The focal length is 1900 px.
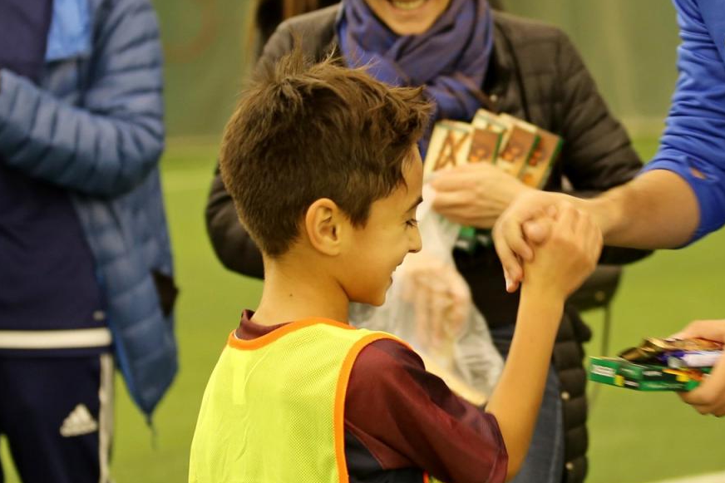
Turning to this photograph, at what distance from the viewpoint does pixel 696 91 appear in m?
3.47

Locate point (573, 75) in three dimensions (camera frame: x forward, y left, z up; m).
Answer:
(4.18, -0.47, 0.37)

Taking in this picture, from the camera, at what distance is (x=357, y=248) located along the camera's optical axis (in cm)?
288

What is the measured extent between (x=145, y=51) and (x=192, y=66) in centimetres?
1349

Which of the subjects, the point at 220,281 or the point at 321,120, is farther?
the point at 220,281

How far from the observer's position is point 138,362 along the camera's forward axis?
479 cm

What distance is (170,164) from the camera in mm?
17656

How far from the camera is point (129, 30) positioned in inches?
192

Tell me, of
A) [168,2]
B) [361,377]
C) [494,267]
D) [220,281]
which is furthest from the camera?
[168,2]

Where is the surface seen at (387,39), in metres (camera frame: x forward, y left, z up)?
(4.06, -0.05, 0.43)

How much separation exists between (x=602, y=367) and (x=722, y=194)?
842 mm

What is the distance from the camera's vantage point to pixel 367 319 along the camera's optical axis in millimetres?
4007

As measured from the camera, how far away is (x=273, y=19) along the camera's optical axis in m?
4.99

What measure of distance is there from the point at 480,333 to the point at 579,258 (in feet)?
3.00

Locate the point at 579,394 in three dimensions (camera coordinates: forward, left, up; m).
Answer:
(4.16, -0.48, -0.34)

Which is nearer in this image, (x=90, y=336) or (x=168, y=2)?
(x=90, y=336)

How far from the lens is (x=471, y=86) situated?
13.2 feet

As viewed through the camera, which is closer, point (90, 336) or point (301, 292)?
point (301, 292)

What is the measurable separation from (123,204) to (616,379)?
7.59 ft

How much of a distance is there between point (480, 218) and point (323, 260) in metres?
0.78

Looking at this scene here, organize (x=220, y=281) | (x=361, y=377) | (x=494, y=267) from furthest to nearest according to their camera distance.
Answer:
(x=220, y=281) → (x=494, y=267) → (x=361, y=377)

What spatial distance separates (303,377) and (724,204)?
42.5 inches

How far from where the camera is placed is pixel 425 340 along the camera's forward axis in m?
3.81
